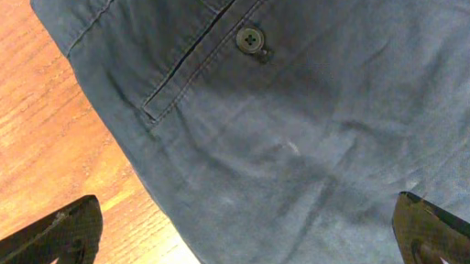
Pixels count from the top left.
The in-plane displacement between the gripper axis and the button at (x=250, y=36) amounts to 0 cm right and 4 cm up.
Measured sideways from the fingers, the position of the navy garment at (x=277, y=144) is 2 cm right.
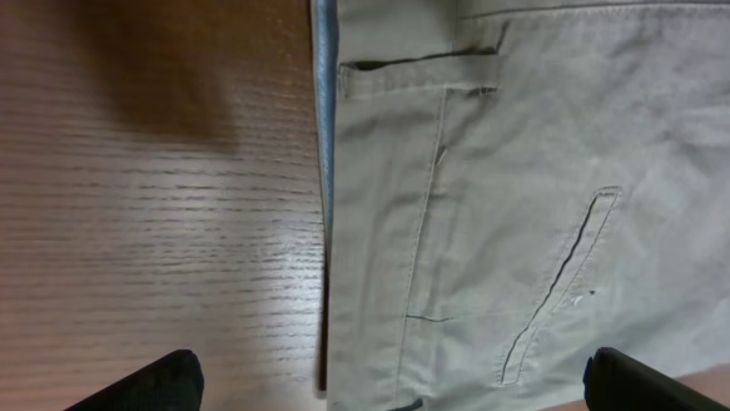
The in-plane displacement between the gripper axis and the khaki shorts at (x=562, y=189) amounts to 7 cm right and 1 cm up.
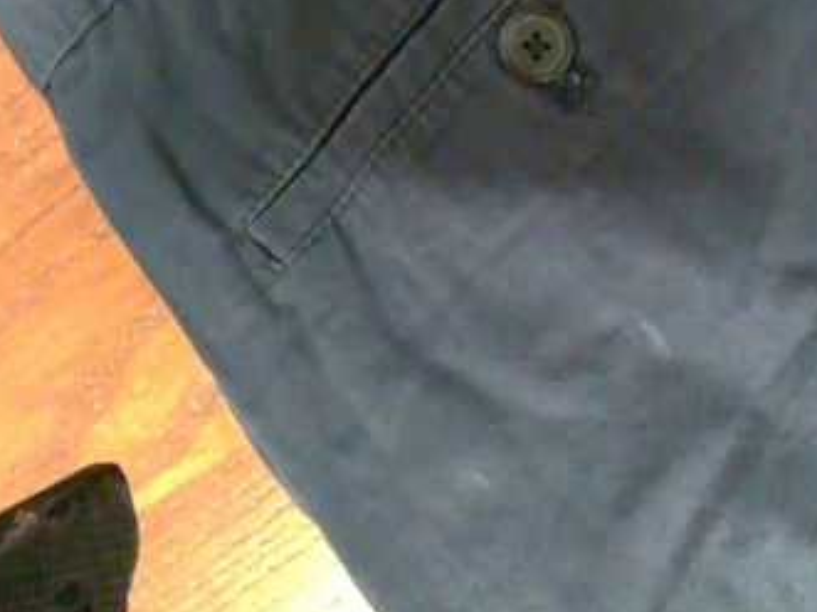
The in-plane displacement between the gripper axis and the button at (x=536, y=35) amounts to 0 cm right and 4 cm up.
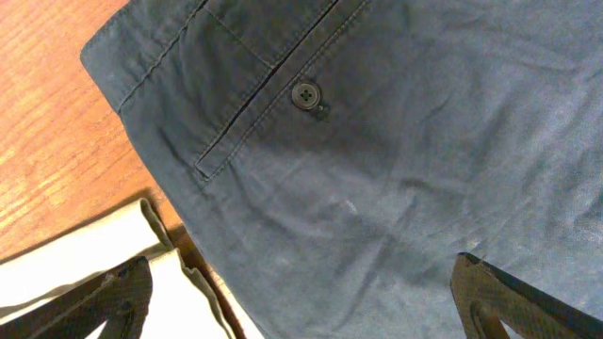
The in-plane displacement between the gripper axis and the button at (x=306, y=92) amounts to 0 cm right and 4 cm up.
